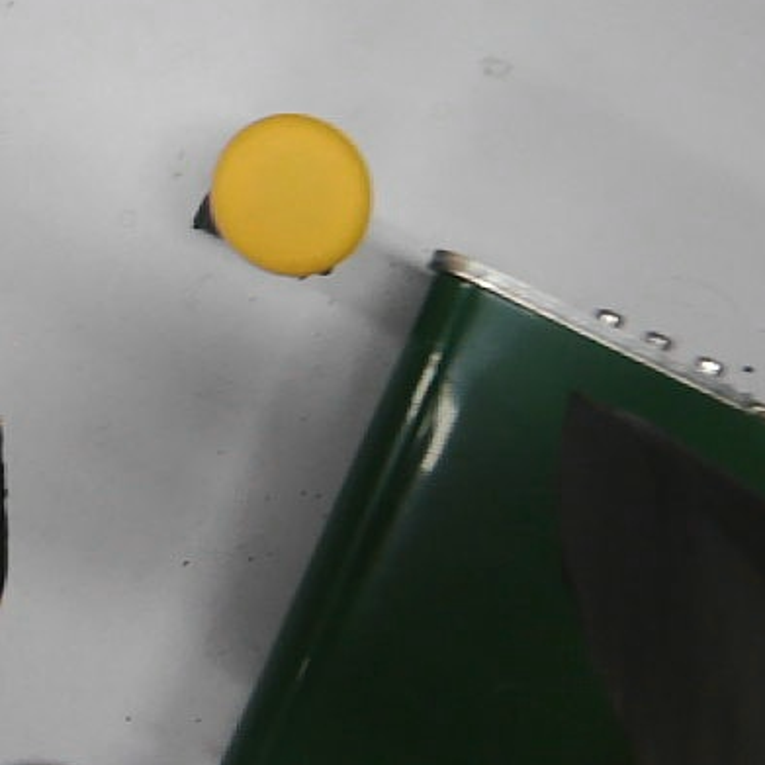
[request] Tell me how wide the yellow button at (290, 192) is. Answer in mm. Digits only.
[reply] 37
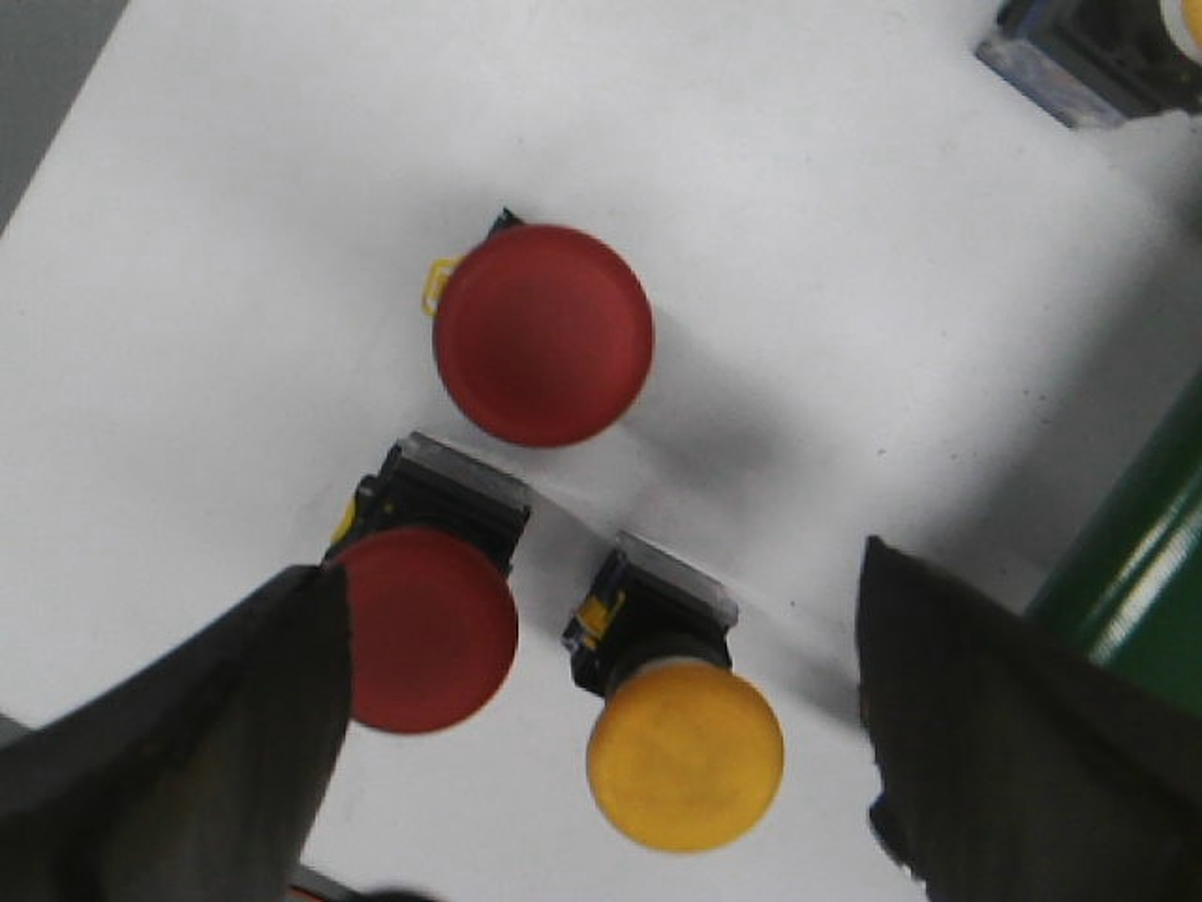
[request] Tell me how wide the red button at (545, 333) is. Answer in mm. Digits only.
[reply] 38
